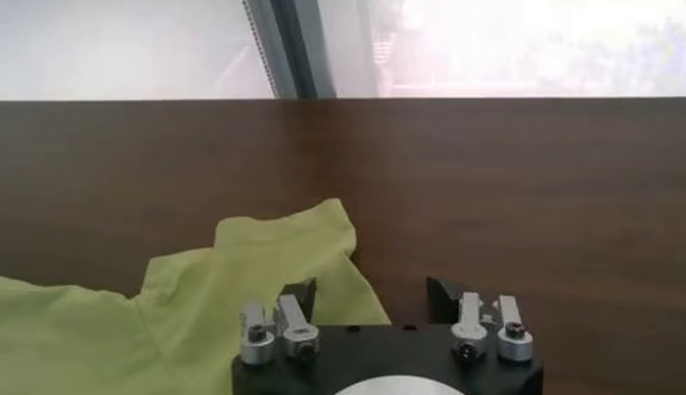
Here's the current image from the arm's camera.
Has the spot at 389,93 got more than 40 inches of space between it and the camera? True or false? False
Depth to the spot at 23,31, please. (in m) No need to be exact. The depth is 0.67 metres.
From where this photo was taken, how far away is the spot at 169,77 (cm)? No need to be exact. It's about 67 centimetres away.
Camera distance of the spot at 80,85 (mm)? Maybe 719 millimetres.
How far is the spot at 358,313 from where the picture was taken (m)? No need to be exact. That's 0.25 metres.
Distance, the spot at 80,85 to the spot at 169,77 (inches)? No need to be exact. ~8 inches
